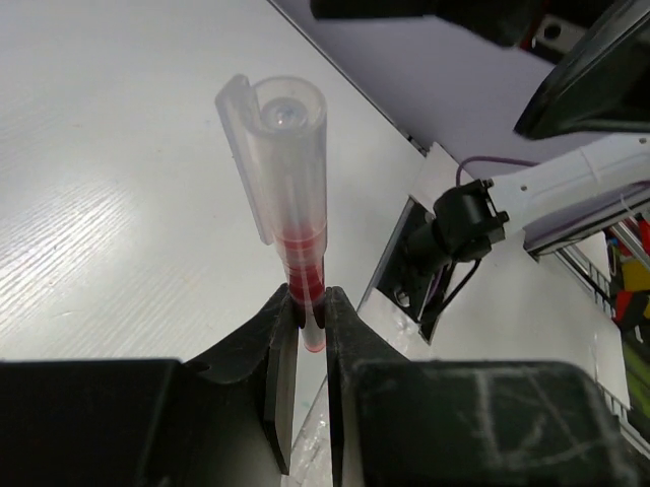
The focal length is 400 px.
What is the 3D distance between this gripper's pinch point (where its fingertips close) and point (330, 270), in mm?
338

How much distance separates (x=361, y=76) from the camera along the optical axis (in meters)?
0.743

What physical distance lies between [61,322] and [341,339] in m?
0.302

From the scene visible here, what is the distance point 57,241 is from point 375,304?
0.344 m

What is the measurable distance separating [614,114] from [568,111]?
0.119 ft

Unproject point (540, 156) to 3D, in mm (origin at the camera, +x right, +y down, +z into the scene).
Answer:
(382, -166, 707)

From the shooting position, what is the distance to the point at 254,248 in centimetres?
43.6

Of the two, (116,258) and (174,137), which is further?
(174,137)

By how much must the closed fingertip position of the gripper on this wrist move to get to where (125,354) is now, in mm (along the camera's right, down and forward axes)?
(-159, 70, 172)

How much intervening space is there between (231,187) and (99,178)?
0.437 ft

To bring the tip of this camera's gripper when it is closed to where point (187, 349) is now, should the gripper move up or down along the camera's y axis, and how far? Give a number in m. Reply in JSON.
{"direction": "down", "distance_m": 0.073}

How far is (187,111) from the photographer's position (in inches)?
18.23

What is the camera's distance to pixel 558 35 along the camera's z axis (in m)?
0.154

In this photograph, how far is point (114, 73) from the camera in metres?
0.427

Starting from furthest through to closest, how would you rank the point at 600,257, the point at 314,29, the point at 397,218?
the point at 600,257 > the point at 314,29 > the point at 397,218

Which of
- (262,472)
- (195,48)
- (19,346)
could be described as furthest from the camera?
(195,48)

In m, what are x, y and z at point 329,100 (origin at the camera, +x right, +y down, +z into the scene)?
(0.002, -0.238, 0.637)

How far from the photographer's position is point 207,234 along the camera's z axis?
41.1 cm

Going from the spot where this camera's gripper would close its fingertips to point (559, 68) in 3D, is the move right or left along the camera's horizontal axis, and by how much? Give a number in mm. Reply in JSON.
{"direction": "right", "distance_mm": 57}

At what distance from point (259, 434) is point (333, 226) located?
0.457 meters

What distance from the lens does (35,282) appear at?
1.004ft

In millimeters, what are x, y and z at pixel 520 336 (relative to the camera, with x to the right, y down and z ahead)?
(324, 147, 665)

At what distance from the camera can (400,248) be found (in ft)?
1.894

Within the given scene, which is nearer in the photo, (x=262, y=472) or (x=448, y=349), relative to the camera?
(x=262, y=472)

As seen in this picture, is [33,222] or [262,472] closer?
[262,472]

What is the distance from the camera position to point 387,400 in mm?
32

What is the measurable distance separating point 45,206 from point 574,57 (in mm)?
383
